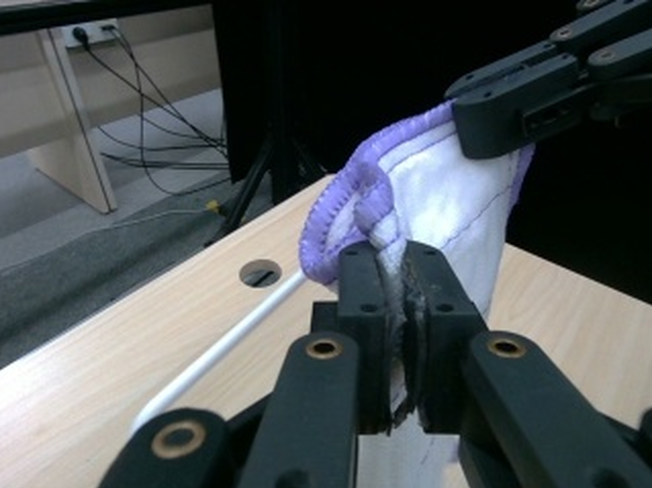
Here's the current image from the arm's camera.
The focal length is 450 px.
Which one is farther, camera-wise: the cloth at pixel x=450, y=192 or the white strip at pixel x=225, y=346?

The white strip.

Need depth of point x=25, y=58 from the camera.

About 1.31 m.

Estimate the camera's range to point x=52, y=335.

About 1.25 m.

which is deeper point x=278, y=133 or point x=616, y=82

Point x=278, y=133.

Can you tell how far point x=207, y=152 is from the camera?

About 2.09 m.

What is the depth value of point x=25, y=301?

About 1.35 m.

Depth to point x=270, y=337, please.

About 0.46 m.

